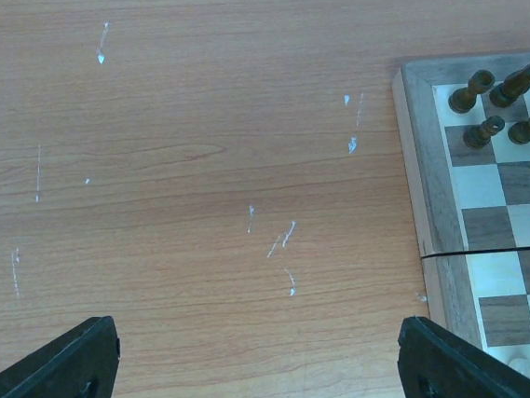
wrist-cam vertical offset from the tool axis to the pawn @ [477, 135]:
up: 1.3 cm
the pawn @ [477, 135] left-right relation to gripper:
right
the pawn @ [477, 135] depth along approach from fingertips:
16.9 cm
TCP lateral offset to the board @ [485, 201]:
right: 15.3 cm
remaining TCP advance to the board @ [485, 201]:
15.0 cm
